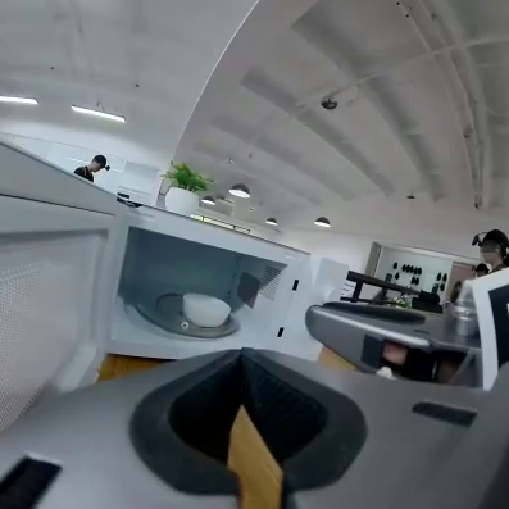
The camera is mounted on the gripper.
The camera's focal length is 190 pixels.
<question>Estimate the bowl's real width, not how big it looks in the image. [centimeters] A rough figure will do. Answer in JSON.</question>
<answer>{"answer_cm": 6}</answer>
<question>How long do you think the bowl is, in centimeters? A rough figure will do. Answer in JSON.</question>
<answer>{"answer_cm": 9}</answer>
